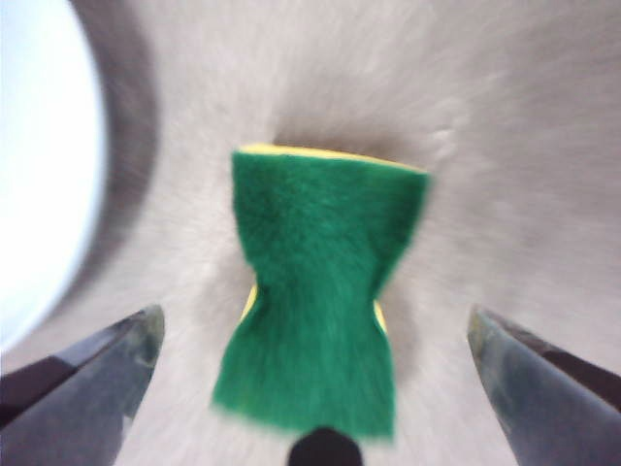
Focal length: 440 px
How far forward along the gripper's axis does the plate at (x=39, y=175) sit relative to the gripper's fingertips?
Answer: About 5.9 centimetres
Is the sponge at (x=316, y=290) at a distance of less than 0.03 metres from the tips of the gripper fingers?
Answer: Yes
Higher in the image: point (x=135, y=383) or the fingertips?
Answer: The fingertips
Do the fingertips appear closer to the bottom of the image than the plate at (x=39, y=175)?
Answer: Yes
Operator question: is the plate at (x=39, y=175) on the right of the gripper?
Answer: No
